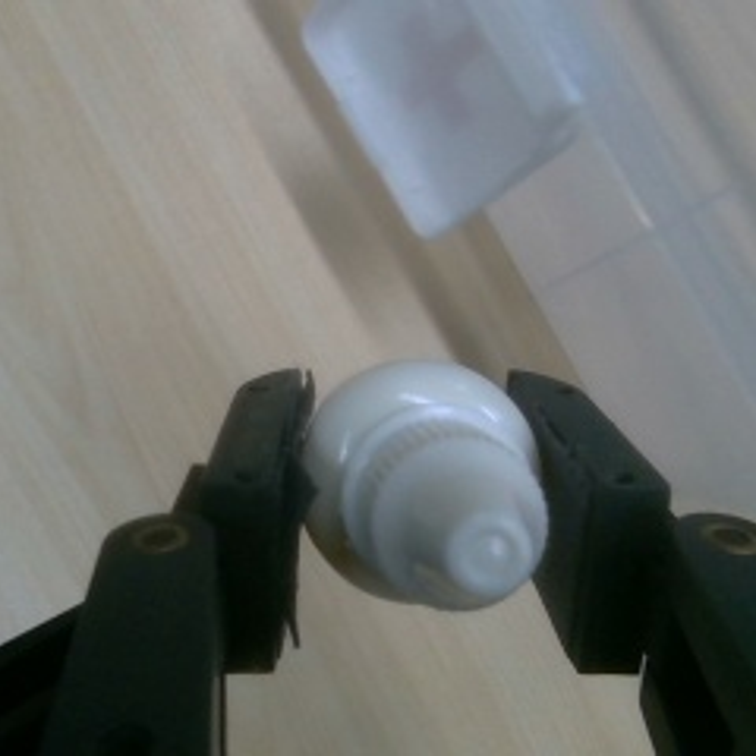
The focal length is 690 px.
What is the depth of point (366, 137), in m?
0.180
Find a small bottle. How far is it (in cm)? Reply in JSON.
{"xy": [426, 515], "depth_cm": 7.0}
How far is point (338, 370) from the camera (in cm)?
23.3
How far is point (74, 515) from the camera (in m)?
0.224
